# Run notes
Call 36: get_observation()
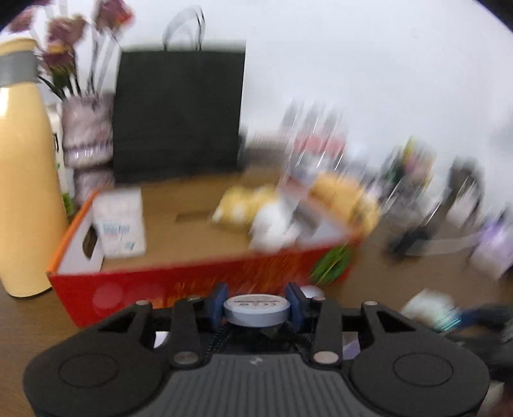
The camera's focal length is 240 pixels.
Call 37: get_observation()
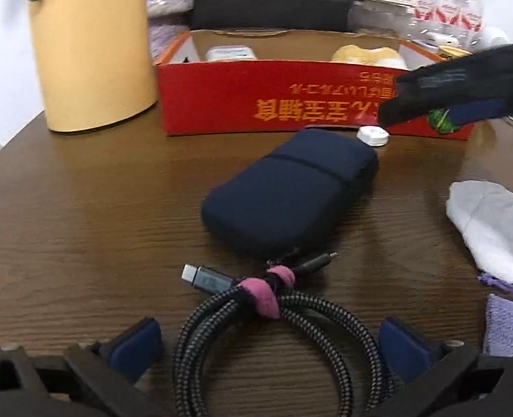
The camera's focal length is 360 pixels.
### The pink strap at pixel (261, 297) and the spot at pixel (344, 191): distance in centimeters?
About 9.2 centimeters.

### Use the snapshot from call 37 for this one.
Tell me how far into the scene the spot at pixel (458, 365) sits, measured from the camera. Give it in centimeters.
Roughly 7.5 centimeters from the viewpoint.

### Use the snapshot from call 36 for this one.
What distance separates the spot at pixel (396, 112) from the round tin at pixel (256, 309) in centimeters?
I'd say 81.6 centimeters.

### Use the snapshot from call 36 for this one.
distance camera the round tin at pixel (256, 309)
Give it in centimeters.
The depth is 10.9 centimeters.

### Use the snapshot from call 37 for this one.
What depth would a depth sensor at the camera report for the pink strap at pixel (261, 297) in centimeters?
Maybe 15.6 centimeters.

